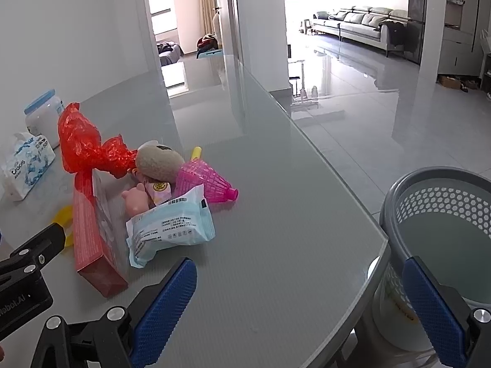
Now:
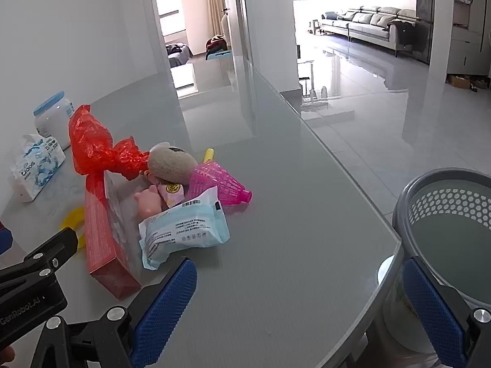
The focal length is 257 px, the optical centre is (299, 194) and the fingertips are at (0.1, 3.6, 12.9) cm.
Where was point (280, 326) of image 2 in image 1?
[267, 323]
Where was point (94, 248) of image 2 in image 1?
[81, 246]
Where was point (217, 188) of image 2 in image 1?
[203, 186]
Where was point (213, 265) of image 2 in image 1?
[200, 263]
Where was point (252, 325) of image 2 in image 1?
[239, 322]
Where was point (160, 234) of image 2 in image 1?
[146, 232]
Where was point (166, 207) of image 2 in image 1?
[153, 205]
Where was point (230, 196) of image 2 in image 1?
[217, 194]
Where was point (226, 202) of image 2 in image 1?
[213, 200]
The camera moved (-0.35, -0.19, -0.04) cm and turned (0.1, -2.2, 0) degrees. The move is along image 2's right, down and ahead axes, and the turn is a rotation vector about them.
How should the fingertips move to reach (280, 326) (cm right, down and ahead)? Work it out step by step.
Match in image 1: (267, 323)
Lens distortion: too large to triangulate
Depth ≈ 18.7 cm
Right of the camera ≈ -1.6 cm
Down from the camera ≈ 10.6 cm
From the fingertips = (right, down, depth) − fingertips = (-1.6, 10.6, 18.7) − (0.1, 3.6, 12.9) = (-1.7, 7.0, 5.8) cm
Between the fingers? no
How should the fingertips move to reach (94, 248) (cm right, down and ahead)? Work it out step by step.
Match in image 1: (81, 246)
Lens distortion: too large to triangulate
Depth ≈ 18.2 cm
Right of the camera ≈ -19.5 cm
Down from the camera ≈ 5.1 cm
From the fingertips = (right, down, depth) − fingertips = (-19.5, 5.1, 18.2) − (0.1, 3.6, 12.9) = (-19.6, 1.5, 5.3) cm
Between the fingers? no
